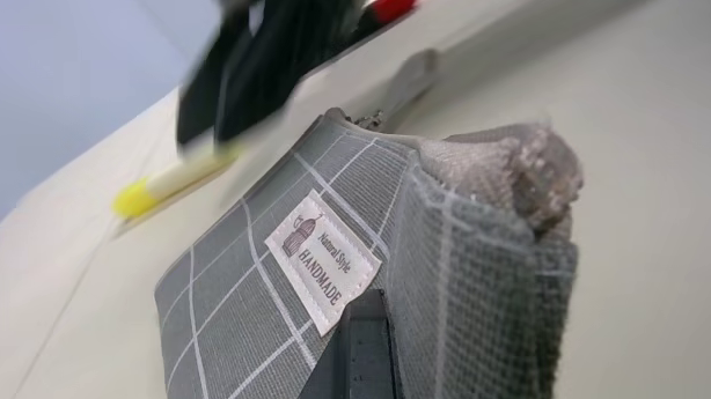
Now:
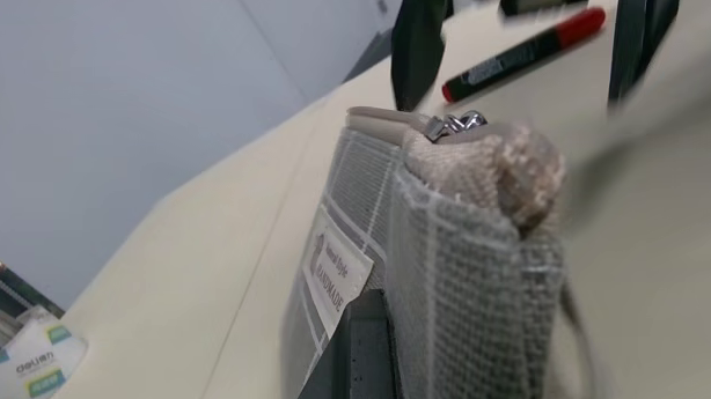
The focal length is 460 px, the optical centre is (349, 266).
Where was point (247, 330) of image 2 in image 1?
[71, 329]
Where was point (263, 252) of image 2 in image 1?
[105, 244]
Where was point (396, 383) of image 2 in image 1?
on the gripper
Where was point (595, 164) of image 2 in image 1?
hidden
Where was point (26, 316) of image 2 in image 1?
out of view
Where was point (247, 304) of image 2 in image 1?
[78, 301]
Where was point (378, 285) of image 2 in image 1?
moved
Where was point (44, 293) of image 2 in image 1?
out of view
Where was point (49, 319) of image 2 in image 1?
out of view
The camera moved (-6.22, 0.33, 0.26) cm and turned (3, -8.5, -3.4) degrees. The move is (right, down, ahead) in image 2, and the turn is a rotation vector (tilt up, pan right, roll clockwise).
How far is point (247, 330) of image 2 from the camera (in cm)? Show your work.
Same point in image 1: (71, 329)
Lens distortion: small
Without the rotation = (71, 329) rotated by (-3, 8.5, 3.4) degrees = (152, 335)
Shift in x = 152 - 247 = -95 px
Pixels from centre = 152 - 349 = -197 px
Depth = (focal length * move right - pixels from centre * move ahead) / shift = (460 * (-6.22) - (-197) * 0.26) / (-95) = (-2861.2 - (-51.22)) / (-95) = -2809.98 / (-95) = 29.6 cm
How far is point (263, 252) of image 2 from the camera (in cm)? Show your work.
Same point in image 1: (105, 244)
Lens distortion: small
Without the rotation = (105, 244) rotated by (-3, 8.5, 3.4) degrees = (188, 257)
Shift in x = 188 - 263 = -75 px
Pixels from centre = 188 - 349 = -161 px
Depth = (focal length * move right - pixels from centre * move ahead) / shift = (460 * (-6.22) - (-161) * 0.26) / (-75) = (-2861.2 - (-41.86)) / (-75) = -2819.34 / (-75) = 37.6 cm
